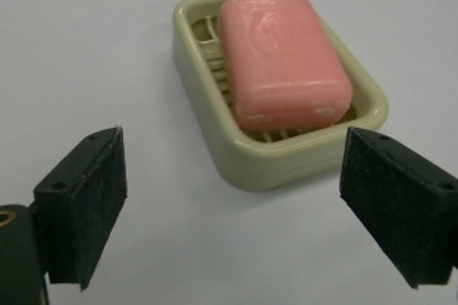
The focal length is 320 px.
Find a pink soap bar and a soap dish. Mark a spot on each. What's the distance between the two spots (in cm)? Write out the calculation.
Pink soap bar: pixel (291, 91), depth ≈ 14.2 cm
Soap dish: pixel (263, 159), depth ≈ 13.8 cm
Difference across the image ≈ 3.3 cm
Depth difference = 14.2 - 13.8 = 0.4 cm
Straight-line distance = √(difference across the image² + depth difference²) = √(3.3² + 0.4²) = 3.3 cm
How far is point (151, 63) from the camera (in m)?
0.21
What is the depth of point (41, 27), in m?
0.23
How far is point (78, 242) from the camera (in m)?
0.07
